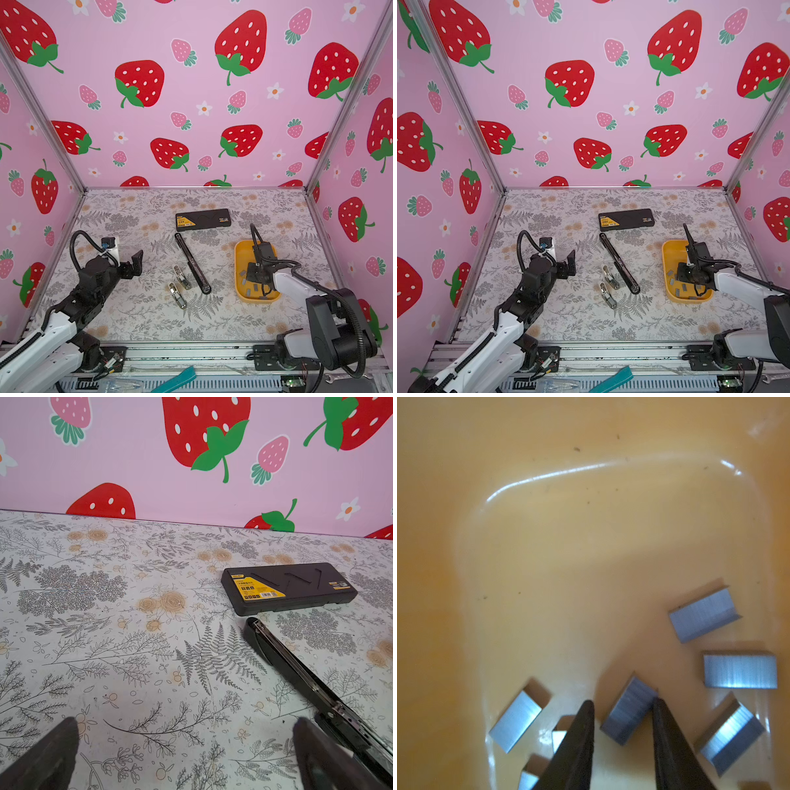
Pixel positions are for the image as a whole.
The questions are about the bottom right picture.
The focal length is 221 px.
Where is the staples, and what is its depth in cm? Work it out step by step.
Position in the image: (739, 670)
Endpoints: (705, 671), (777, 671)
Apparent size = 777 − 705 = 72 px
Actual size ≈ 2.7 cm
Distance from the camera = focal length × actual size ÷ apparent size = 221 × 2.7 ÷ 72 = 8.3 cm
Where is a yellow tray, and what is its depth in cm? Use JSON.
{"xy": [414, 567], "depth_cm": 8.6}
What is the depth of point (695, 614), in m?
0.09
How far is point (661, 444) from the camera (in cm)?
8.7
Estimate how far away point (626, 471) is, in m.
0.09
